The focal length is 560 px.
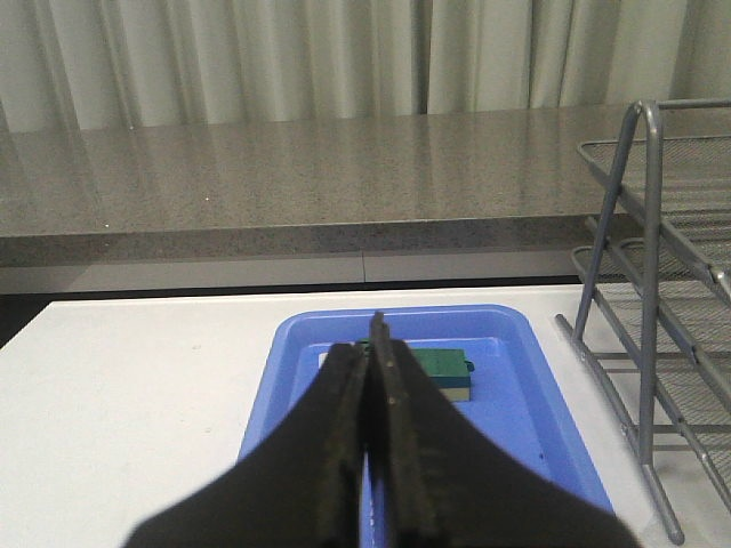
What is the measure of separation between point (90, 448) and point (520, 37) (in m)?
1.105

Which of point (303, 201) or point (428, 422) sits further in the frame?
point (303, 201)

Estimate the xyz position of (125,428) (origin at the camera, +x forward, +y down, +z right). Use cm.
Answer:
(52.2, 16.6, -22.3)

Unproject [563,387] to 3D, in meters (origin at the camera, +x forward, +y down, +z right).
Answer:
(0.535, 0.132, 0.187)

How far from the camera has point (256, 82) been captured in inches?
51.51

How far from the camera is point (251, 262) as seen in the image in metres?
0.724

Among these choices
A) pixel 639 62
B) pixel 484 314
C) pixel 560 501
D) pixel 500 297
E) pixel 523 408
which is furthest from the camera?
pixel 639 62

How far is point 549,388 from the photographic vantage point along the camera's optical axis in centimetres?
48.6

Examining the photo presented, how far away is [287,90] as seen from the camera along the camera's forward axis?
1.286 m

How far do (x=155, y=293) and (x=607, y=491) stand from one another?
58.2 cm

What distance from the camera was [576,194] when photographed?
2.406ft

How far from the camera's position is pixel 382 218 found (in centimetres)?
70.0

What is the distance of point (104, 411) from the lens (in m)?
0.545

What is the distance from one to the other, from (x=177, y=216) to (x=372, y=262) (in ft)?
0.879

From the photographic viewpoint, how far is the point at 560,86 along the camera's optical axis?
1254 millimetres

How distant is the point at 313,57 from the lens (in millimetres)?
1283

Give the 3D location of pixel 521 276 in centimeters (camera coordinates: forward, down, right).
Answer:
(72.1, 3.6, 19.9)

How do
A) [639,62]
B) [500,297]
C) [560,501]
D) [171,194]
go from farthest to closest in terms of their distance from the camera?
[639,62], [171,194], [500,297], [560,501]

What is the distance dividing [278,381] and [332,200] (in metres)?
0.315

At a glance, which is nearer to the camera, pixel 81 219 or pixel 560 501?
pixel 560 501

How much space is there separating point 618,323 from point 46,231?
2.228ft

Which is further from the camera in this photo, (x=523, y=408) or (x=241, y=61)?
(x=241, y=61)

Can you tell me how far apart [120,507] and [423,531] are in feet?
1.509
